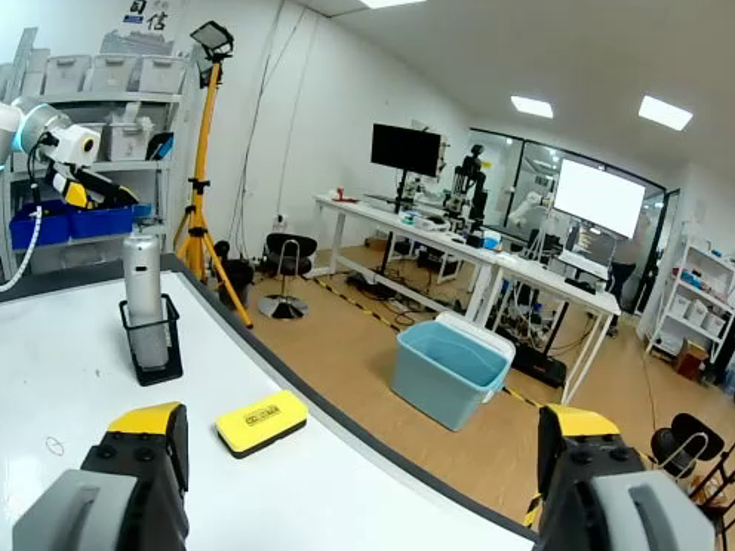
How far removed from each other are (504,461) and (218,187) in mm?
2778

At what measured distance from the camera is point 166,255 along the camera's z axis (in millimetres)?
759

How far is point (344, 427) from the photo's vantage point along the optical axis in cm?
37.2

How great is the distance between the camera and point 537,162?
4.858 metres

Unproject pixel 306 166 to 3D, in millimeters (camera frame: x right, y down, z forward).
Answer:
(-625, -1111, 3011)

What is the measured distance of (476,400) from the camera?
126.9 cm

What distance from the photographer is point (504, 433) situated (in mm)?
1374

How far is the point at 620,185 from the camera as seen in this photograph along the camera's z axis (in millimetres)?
1413

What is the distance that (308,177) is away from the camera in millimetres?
3091

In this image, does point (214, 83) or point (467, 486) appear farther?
point (214, 83)

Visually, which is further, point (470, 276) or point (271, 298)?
point (470, 276)

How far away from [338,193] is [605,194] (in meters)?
2.059

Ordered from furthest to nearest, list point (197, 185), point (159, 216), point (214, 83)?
point (159, 216), point (197, 185), point (214, 83)

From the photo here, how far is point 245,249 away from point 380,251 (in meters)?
1.921

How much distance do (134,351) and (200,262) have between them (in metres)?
1.734

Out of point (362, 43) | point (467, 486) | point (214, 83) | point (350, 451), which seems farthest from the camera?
point (362, 43)

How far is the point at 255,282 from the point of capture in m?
2.563

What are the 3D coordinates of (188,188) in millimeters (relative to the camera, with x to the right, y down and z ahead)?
(-1419, -691, 2129)

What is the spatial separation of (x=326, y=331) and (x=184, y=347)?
166.0 centimetres

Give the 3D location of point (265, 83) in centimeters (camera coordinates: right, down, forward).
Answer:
(-90.1, -171.5, 230.5)

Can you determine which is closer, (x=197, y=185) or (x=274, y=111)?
(x=197, y=185)

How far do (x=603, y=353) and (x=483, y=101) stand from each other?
163.25 inches

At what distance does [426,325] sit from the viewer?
1.670m
